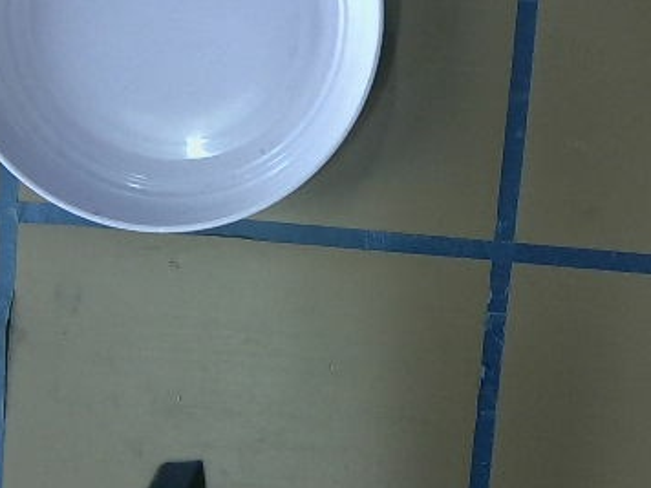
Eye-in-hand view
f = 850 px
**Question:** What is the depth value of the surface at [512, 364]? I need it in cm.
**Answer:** 41.1 cm.

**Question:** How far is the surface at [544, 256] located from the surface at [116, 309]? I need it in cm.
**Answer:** 20.7 cm.

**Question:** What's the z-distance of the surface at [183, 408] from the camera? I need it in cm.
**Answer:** 42.8 cm.

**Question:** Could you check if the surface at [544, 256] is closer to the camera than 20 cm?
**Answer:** Nope.

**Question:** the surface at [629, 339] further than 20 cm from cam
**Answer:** Yep.

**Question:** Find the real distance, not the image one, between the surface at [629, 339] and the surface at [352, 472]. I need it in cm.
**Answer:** 15.0 cm.

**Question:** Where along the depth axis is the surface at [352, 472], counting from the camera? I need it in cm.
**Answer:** 42.6 cm.

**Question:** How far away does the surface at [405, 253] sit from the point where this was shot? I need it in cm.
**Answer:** 40.6 cm.

